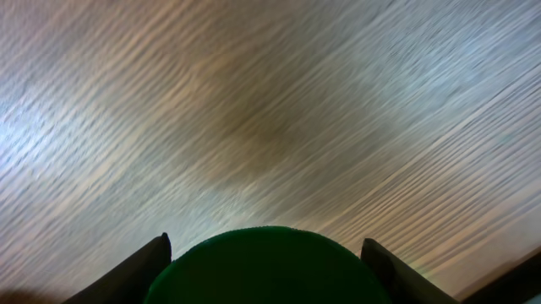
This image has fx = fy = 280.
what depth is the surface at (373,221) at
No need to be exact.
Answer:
Approximately 8 in
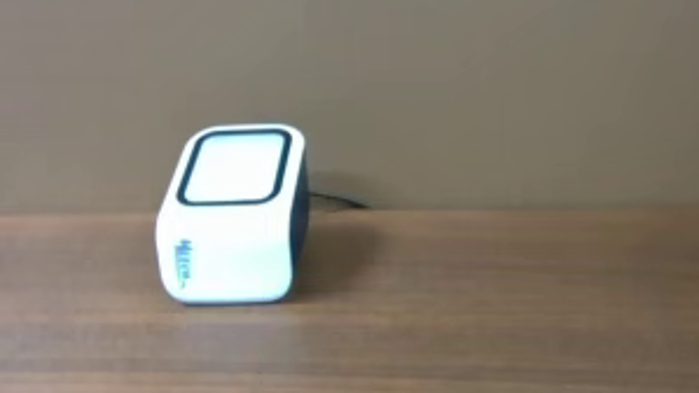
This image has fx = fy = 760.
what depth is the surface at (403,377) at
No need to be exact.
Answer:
Approximately 17 in
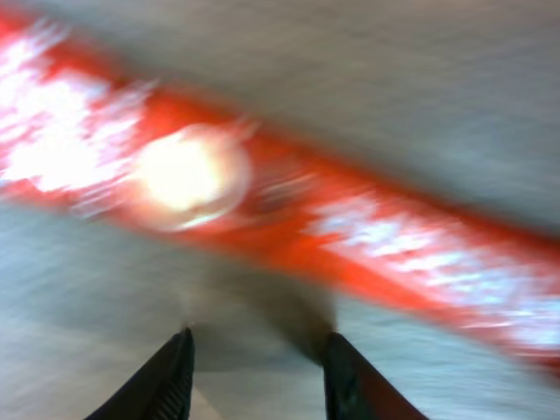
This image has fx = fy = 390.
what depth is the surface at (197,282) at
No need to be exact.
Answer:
Approximately 4 in
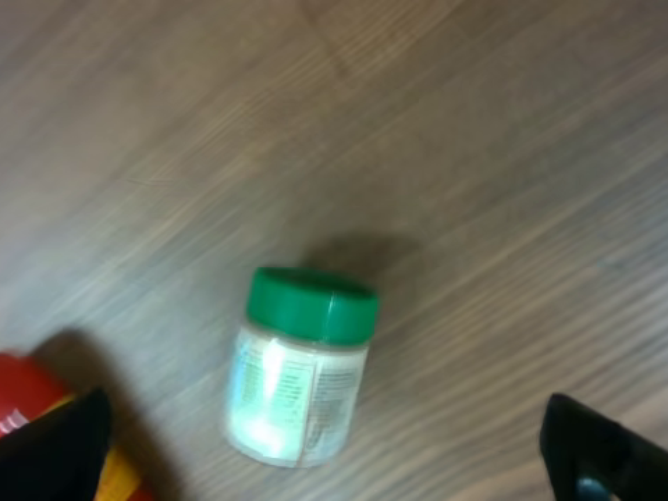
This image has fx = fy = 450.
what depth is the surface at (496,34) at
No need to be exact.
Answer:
Approximately 10 in
